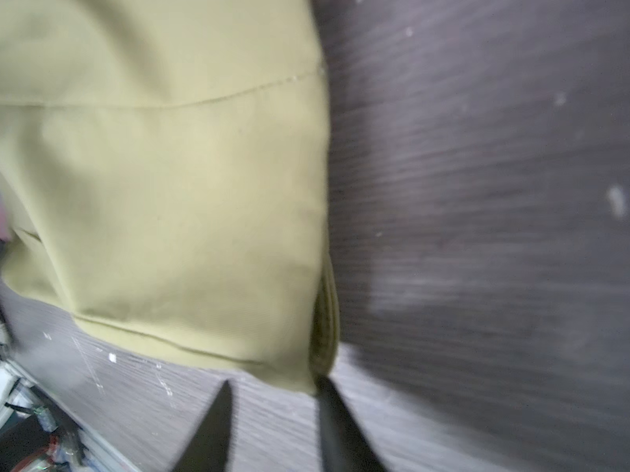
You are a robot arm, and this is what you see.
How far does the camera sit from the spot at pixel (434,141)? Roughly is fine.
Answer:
The depth is 75 mm.
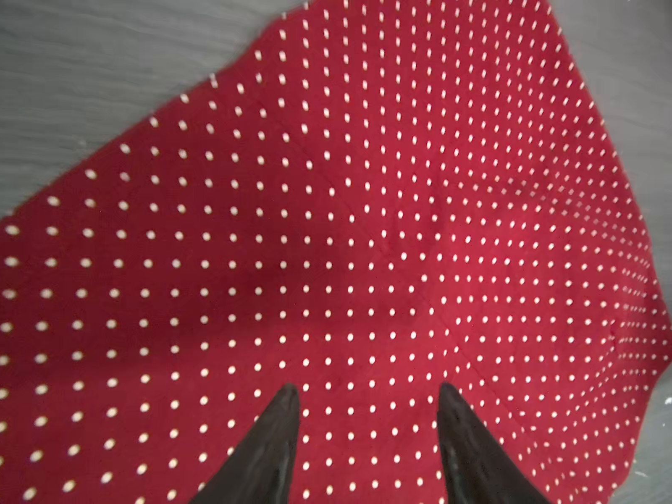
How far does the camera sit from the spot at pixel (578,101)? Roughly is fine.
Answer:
The depth is 221 mm.
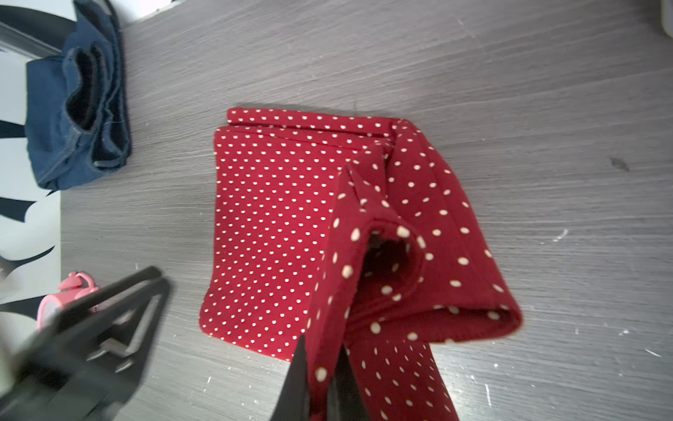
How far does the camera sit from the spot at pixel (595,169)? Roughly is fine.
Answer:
The depth is 176 mm.
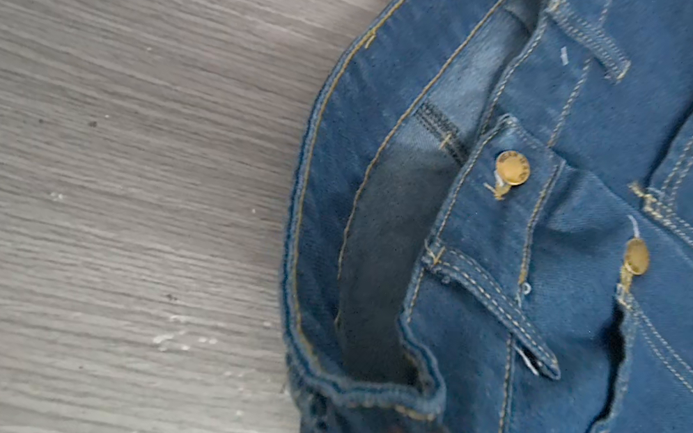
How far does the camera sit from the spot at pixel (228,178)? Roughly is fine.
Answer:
The depth is 206 mm.
